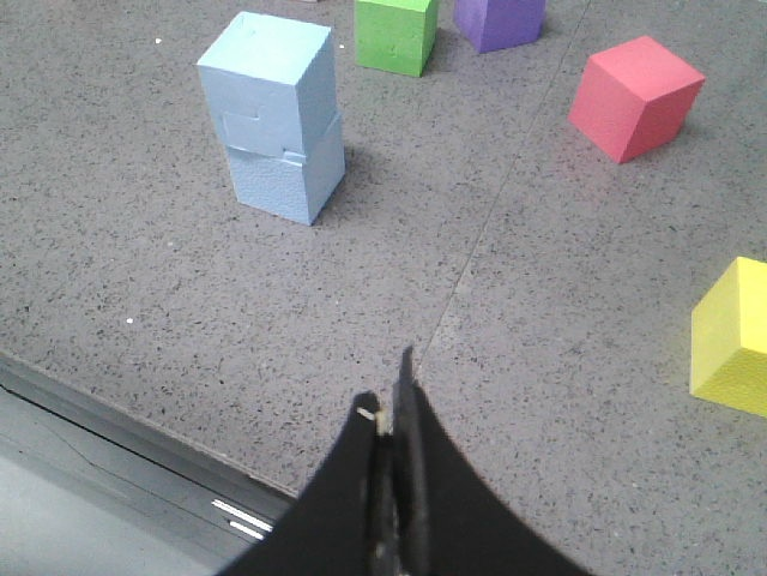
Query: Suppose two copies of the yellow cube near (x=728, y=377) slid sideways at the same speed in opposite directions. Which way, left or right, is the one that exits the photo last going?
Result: Left.
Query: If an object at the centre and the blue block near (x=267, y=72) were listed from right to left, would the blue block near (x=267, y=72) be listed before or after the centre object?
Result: After.
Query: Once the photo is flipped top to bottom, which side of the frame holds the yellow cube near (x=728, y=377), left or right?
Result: Right.
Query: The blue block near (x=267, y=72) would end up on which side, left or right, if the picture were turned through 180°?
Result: Right.
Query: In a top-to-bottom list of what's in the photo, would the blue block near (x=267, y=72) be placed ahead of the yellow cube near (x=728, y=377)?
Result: Yes.
